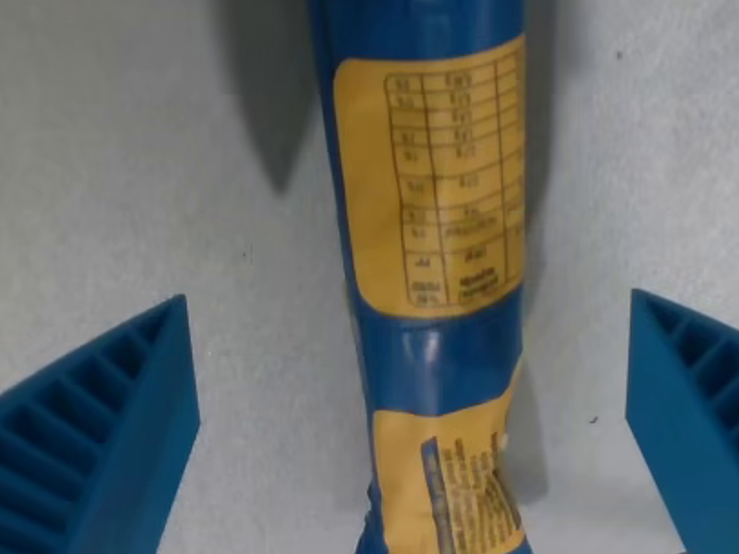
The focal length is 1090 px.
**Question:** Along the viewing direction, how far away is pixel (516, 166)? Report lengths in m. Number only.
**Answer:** 0.200

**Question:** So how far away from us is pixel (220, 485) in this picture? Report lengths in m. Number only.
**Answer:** 0.264

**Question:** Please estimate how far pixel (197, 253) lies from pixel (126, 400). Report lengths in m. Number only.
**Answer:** 0.109

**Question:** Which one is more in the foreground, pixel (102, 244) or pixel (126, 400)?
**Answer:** pixel (126, 400)

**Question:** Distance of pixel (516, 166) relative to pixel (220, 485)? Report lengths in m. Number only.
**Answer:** 0.114

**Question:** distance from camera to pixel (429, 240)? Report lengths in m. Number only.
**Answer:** 0.198

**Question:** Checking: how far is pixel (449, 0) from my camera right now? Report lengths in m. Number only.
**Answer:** 0.178

